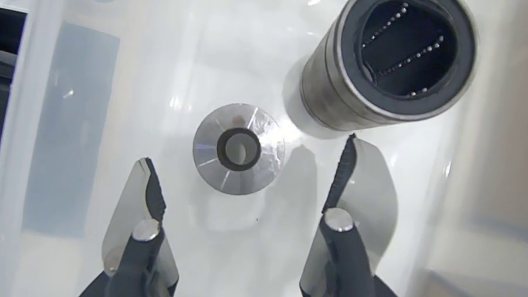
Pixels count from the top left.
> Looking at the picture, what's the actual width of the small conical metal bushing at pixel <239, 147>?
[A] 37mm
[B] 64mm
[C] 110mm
A
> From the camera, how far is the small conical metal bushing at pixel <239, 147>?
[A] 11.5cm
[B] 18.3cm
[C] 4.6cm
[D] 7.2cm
A
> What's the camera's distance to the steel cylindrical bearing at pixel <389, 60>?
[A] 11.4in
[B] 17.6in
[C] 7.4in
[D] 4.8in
D
